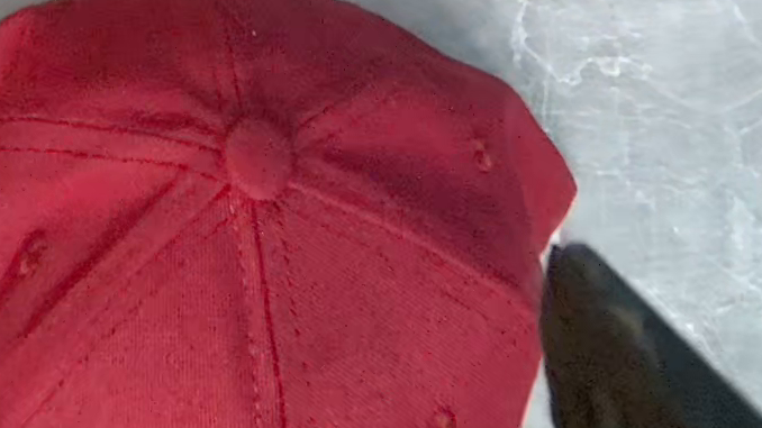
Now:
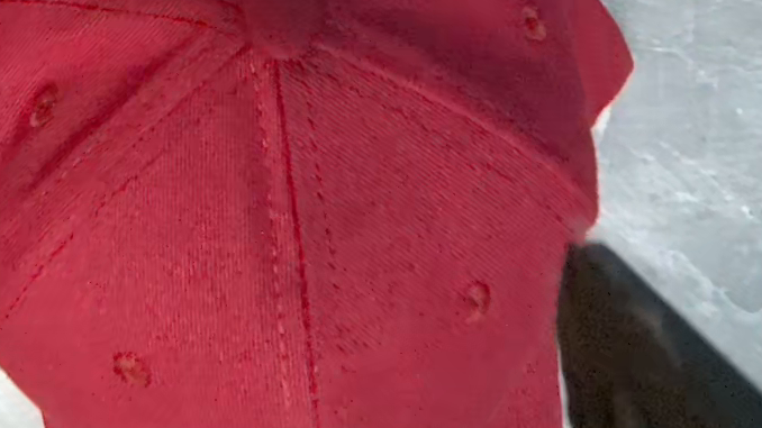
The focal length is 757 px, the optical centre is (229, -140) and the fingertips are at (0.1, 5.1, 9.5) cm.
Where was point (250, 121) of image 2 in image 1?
[230, 260]
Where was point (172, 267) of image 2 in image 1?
[160, 410]
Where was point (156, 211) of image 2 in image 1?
[144, 354]
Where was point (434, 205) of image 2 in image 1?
[400, 335]
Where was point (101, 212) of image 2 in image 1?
[91, 358]
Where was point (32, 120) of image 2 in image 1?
[21, 267]
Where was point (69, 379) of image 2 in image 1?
out of view
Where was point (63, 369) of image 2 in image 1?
out of view
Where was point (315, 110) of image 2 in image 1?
[290, 248]
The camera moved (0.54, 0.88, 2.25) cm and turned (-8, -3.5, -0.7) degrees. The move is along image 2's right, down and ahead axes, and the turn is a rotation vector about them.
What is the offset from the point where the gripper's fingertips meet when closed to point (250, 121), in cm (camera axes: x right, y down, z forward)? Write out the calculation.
Same point in image 1: (230, 260)
Lens distortion: small
Without the rotation = (230, 260) rotated by (8, 3.5, 0.7) degrees = (271, 134)
Shift in x = 271 − 250 = 21 px
Pixels from centre = 271 − 229 = 42 px
Depth = (focal length × move right − pixels from centre × move ahead) ÷ shift = (757 × 0.54 − 42 × 2.25) ÷ 21 = (408.78 − 94.5) ÷ 21 = 314.28 ÷ 21 = 15.0 cm
Right of the camera ≈ 0.4 cm
Down from the camera ≈ 4.8 cm
Offset = (right, down, depth) − fingertips = (0.4, 4.8, 15.0) − (0.1, 5.1, 9.5) = (0.3, -0.3, 5.5) cm
Between the fingers? no
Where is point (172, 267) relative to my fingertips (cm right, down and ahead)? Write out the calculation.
Same point in image 1: (160, 410)
Lens distortion: small
Without the rotation = (160, 410) rotated by (8, 3.5, 0.7) degrees = (205, 260)
Shift in x = 205 − 172 = 33 px
Pixels from centre = 205 − 229 = -24 px
Depth = (focal length × move right − pixels from centre × move ahead) ÷ shift = (757 × 0.54 − (-24) × 2.25) ÷ 33 = (408.78 − (-54)) ÷ 33 = 462.78 ÷ 33 = 14.0 cm
Right of the camera ≈ -1.0 cm
Down from the camera ≈ 7.0 cm
Offset = (right, down, depth) − fingertips = (-1.0, 7.0, 14.0) − (0.1, 5.1, 9.5) = (-1.1, 1.9, 4.5) cm
Between the fingers? no
